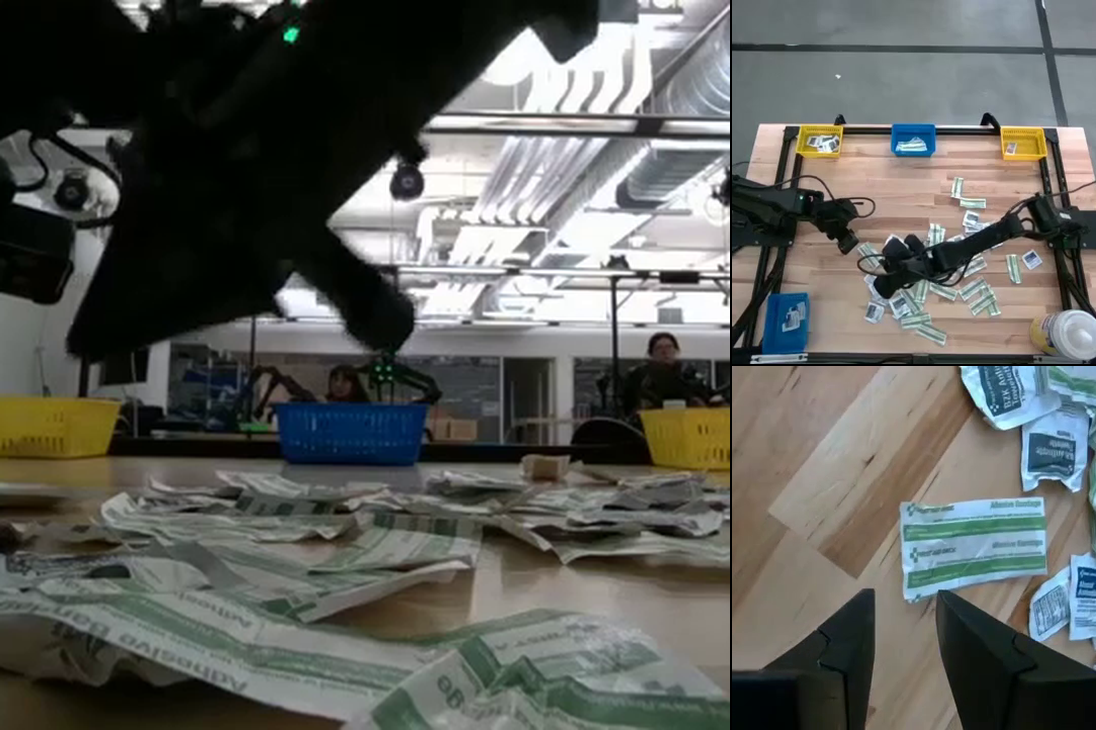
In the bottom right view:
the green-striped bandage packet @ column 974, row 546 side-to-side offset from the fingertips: 3.8 cm right
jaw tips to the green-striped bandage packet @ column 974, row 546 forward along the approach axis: 5.6 cm
